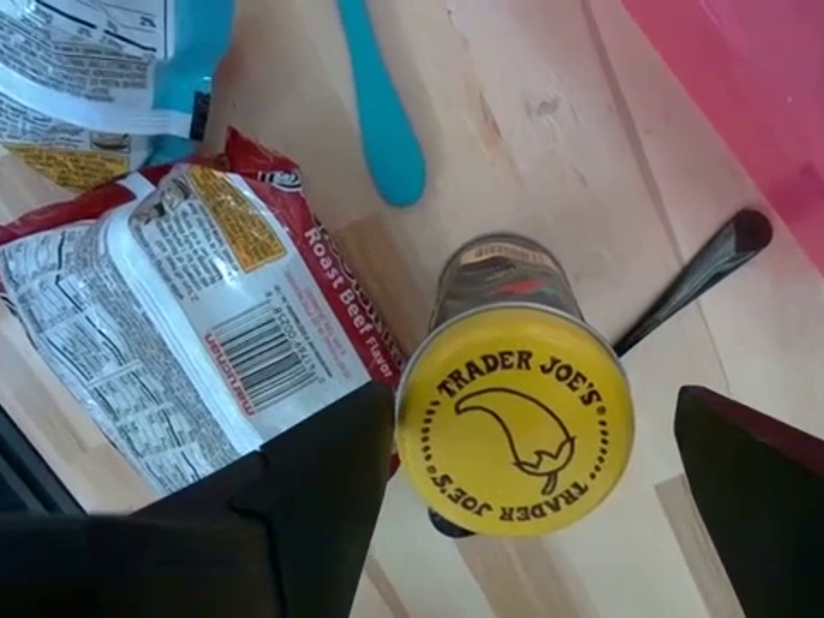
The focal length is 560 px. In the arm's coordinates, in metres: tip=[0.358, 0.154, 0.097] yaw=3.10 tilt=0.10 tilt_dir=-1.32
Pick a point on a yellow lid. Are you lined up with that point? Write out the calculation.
Yellow lid: at (517, 430)
Spot straight below the gripper: (541, 407)
Error right in the picture: about -0.005 m
Error up in the picture: about -0.004 m
Picture right, in the arm's axes = (cos(yaw), sin(yaw)) = (cos(3.10), sin(3.10)) = (-0.999, 0.042)
Picture up, in the arm's axes = (-sin(yaw), cos(yaw)) = (-0.042, -0.999)
Move = error right * picture right + error up * picture up = -0.005 * (-0.999, 0.042) + (-0.004) * (-0.042, -0.999) = (0.005, 0.004) m
Goal = tip + move = (0.358, 0.154) + (0.005, 0.004) = (0.363, 0.158) m
Distance to move = sqrt(0.005^2 + 0.004^2) = 0.006 m
Lined up (within 0.02 m)? 0.006 < 0.02, so yes
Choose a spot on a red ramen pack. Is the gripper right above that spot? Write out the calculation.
Red ramen pack: at (158, 327)
Spot straight below the gripper: (541, 407)
Error right in the picture: about -0.112 m
Error up in the picture: about -0.002 m
Picture right, in the arm's axes = (cos(yaw), sin(yaw)) = (cos(3.10), sin(3.10)) = (-0.999, 0.042)
Picture up, in the arm's axes = (-sin(yaw), cos(yaw)) = (-0.042, -0.999)
Move = error right * picture right + error up * picture up = -0.112 * (-0.999, 0.042) + (-0.002) * (-0.042, -0.999) = (0.112, -0.003) m
Goal = tip + move = (0.358, 0.154) + (0.112, -0.003) = (0.470, 0.151) m
Distance to move = sqrt(0.112^2 + (-0.003)^2) = 0.112 m
Lined up (within 0.02 m)? 0.112 >= 0.02, so no
